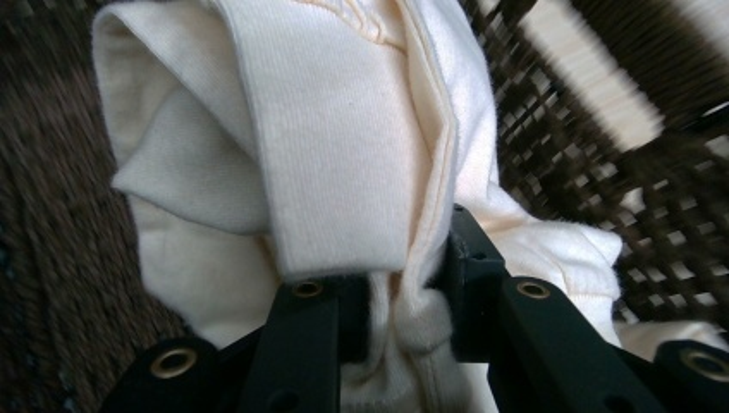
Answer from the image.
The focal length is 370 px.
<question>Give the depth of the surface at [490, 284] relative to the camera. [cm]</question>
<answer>7.6 cm</answer>
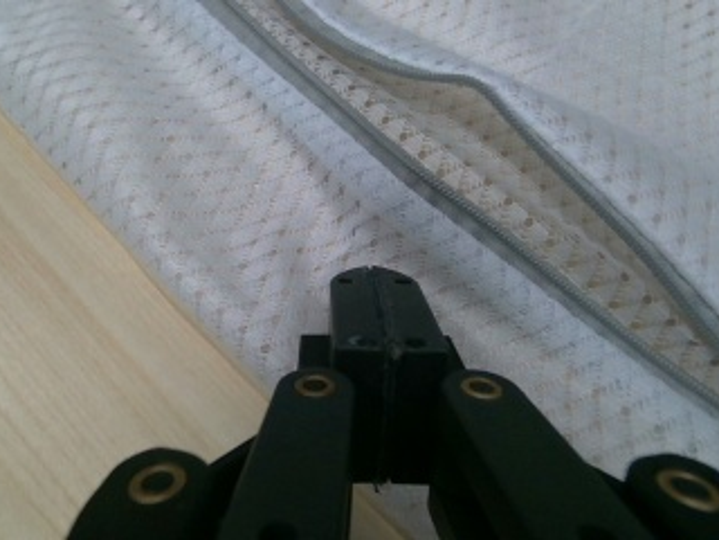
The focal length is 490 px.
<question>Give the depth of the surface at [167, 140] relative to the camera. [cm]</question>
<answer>12.6 cm</answer>
